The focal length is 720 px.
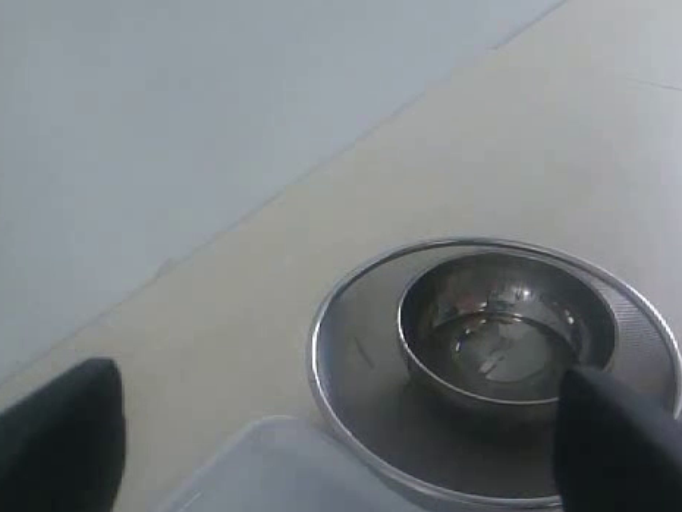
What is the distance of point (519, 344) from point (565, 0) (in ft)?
2.566

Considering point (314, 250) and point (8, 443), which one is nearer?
point (8, 443)

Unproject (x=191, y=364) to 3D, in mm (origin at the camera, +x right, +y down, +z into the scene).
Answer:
(-112, 81, 544)

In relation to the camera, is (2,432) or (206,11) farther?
(206,11)

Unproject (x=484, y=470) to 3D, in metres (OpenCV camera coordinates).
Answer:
(0.085, 0.127, 0.431)

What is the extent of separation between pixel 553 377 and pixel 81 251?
35.5 cm

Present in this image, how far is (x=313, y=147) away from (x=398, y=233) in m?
0.141

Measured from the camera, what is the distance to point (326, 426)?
19.19 inches

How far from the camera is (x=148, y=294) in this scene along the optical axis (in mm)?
614

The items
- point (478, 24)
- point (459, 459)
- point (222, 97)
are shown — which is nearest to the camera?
point (459, 459)

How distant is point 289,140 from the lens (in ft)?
2.288

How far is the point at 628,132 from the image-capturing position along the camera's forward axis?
774 mm

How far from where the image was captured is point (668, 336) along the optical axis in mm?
437

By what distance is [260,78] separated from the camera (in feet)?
2.090

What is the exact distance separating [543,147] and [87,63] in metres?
0.469

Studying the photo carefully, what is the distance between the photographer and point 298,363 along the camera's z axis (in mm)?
538

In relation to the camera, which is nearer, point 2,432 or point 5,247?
point 2,432

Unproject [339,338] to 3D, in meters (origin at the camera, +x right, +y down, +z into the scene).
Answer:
(-0.001, 0.053, 0.469)

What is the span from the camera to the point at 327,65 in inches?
27.63

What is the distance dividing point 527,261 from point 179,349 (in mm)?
268

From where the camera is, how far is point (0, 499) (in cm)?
7.9

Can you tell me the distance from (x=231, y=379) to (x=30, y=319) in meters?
0.155

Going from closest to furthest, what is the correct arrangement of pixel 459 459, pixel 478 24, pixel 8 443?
pixel 8 443 < pixel 459 459 < pixel 478 24
